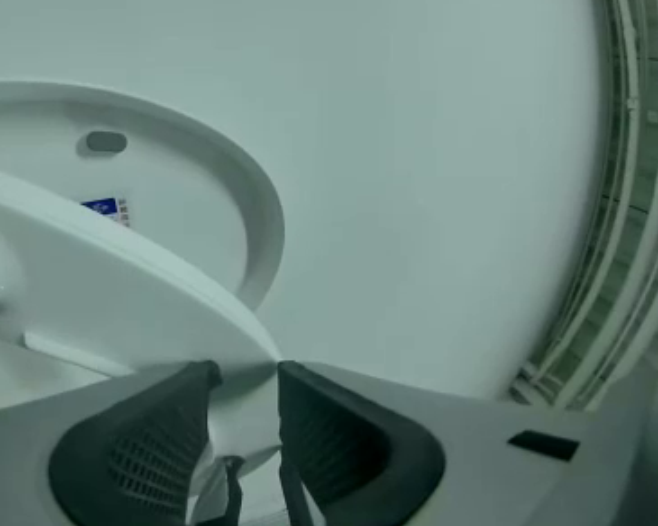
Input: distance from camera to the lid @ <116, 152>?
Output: It's roughly 18.8cm from the lens.
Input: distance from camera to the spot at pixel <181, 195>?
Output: It's roughly 25.5cm from the lens.
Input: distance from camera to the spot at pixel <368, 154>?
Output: It's roughly 39.7cm from the lens.
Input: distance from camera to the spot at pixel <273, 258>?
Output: It's roughly 34.7cm from the lens.
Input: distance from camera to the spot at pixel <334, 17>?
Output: It's roughly 28.6cm from the lens.
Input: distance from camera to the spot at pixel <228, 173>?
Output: It's roughly 27.8cm from the lens.
